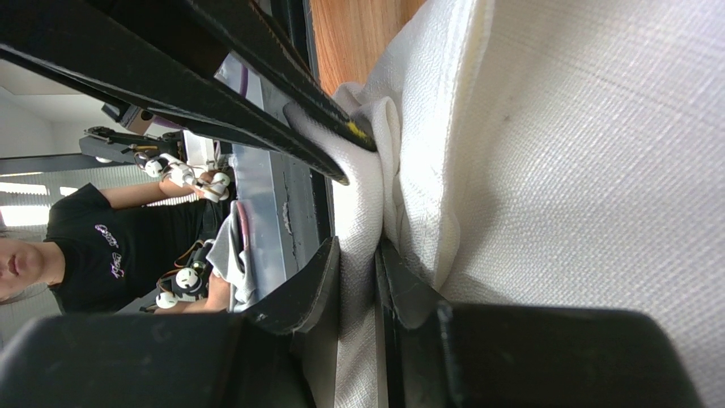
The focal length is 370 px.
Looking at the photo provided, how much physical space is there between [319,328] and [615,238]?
60 millimetres

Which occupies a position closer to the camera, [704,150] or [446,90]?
[704,150]

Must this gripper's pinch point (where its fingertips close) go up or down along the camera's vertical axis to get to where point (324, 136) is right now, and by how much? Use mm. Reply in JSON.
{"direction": "up", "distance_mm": 40}

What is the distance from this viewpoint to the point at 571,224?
0.255 feet

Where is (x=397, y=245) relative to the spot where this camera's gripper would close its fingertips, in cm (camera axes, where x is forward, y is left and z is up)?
(-1.5, -1.5, 0.2)

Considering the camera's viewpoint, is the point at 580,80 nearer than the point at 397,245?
Yes

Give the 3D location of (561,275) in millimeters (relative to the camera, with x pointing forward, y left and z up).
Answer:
(82, -46, -16)

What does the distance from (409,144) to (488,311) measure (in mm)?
90

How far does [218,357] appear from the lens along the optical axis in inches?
1.25

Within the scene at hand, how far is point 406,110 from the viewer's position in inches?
4.71

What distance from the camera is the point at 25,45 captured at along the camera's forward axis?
3.40 inches

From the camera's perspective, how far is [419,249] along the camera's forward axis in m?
0.121

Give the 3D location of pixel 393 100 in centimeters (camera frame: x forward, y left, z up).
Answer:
(12.9, -1.3, 3.6)

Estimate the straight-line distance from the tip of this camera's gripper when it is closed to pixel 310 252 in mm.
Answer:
140

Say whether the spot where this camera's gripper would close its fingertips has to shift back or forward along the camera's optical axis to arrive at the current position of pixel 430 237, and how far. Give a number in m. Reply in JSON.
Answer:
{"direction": "back", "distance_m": 0.034}

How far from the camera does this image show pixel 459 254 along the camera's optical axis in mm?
114

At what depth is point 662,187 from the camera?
0.061 m

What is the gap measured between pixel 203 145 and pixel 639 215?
38.53 inches

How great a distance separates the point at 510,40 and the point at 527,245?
49 millimetres

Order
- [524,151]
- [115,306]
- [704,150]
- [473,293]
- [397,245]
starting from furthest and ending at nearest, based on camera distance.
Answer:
[115,306] > [397,245] > [473,293] > [524,151] > [704,150]

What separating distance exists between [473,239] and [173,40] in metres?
0.108

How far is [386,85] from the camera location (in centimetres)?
13.4

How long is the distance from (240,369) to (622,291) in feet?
0.232

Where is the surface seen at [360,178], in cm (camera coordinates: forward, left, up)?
(12.4, -0.1, 0.8)

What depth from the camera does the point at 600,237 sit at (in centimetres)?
7.2

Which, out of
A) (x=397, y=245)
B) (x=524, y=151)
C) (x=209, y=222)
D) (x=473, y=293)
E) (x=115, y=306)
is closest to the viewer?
(x=524, y=151)

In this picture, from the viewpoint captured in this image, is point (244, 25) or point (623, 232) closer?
point (623, 232)
